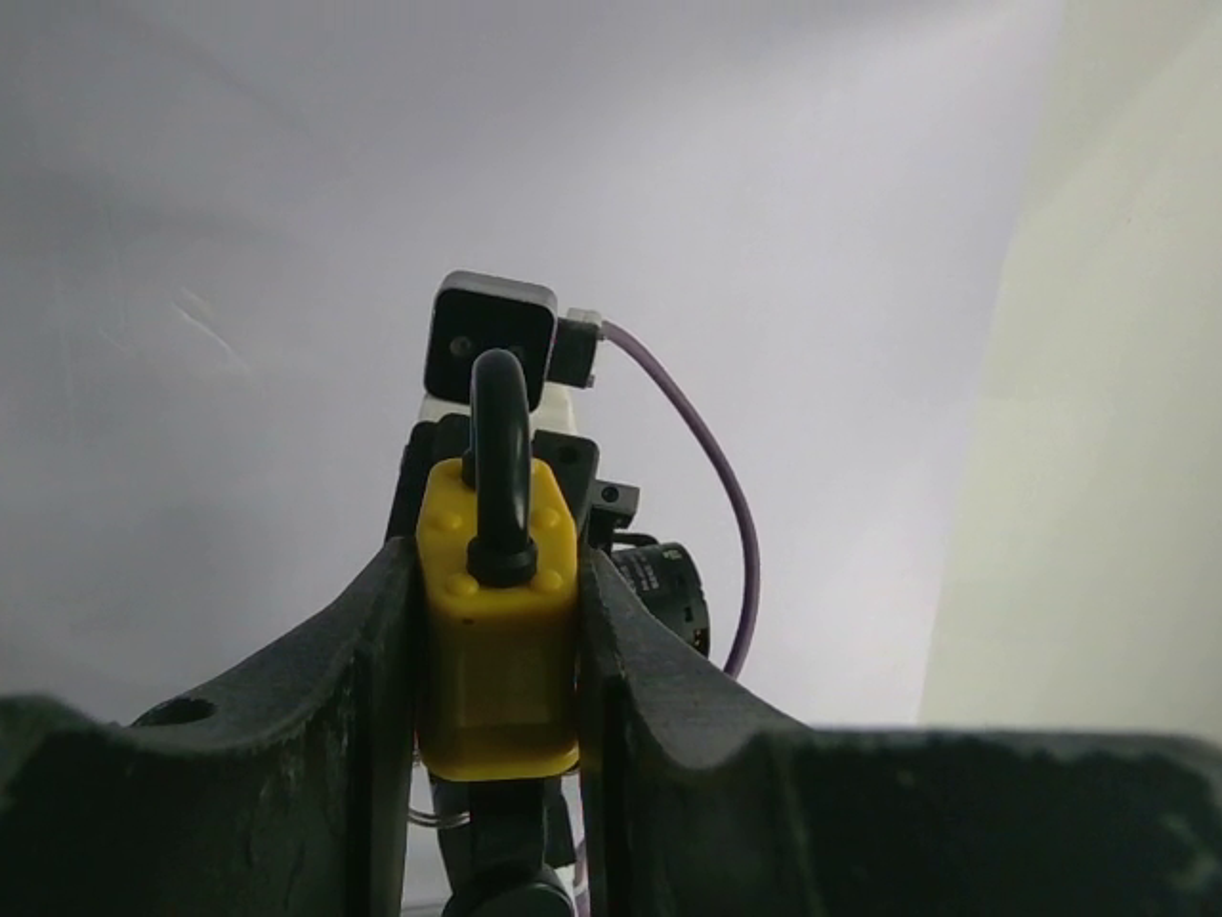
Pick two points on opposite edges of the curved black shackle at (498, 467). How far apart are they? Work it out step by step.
Physical size ≈ 3.8 cm
Opposite edges: (496, 350), (501, 587)
Size in pixels = √((501 − 496)² + (587 − 350)²) = 237 px
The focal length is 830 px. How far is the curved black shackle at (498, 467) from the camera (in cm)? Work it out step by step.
Distance = focal length × physical size ÷ size in pixels = 830 × 3.8 ÷ 237 = 13.3 cm
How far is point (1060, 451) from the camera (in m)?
0.912
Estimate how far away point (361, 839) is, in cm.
8.2
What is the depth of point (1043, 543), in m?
0.953
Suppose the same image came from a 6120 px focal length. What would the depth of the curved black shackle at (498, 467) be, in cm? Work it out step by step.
Distance = focal length × physical size ÷ size in pixels = 6120 × 3.8 ÷ 237 = 98.1 cm
